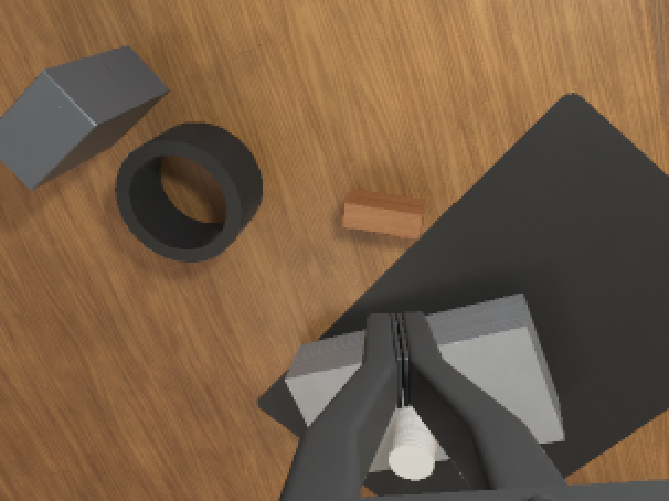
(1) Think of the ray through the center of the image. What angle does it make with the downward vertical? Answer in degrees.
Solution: 31°.
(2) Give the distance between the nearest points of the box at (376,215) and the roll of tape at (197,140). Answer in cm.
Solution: 7.2 centimetres.
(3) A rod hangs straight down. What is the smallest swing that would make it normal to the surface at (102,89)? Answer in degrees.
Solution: 90°.
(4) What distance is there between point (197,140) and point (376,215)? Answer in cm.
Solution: 14.1 centimetres.
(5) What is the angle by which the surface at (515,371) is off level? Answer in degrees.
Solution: 0°.
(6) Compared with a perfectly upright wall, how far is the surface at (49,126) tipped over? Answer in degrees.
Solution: 90°.
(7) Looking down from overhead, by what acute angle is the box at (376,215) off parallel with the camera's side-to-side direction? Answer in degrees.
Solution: 4°.
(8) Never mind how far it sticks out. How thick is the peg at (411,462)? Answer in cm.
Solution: 3.4 centimetres.
